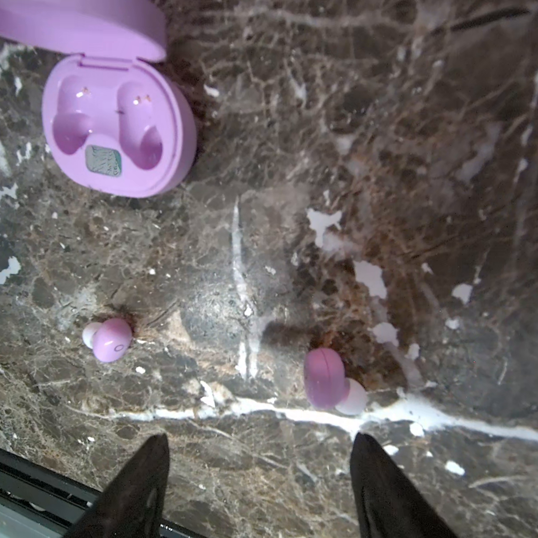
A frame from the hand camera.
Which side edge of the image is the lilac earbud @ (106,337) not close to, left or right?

right

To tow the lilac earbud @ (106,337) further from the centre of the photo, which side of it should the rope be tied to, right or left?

left

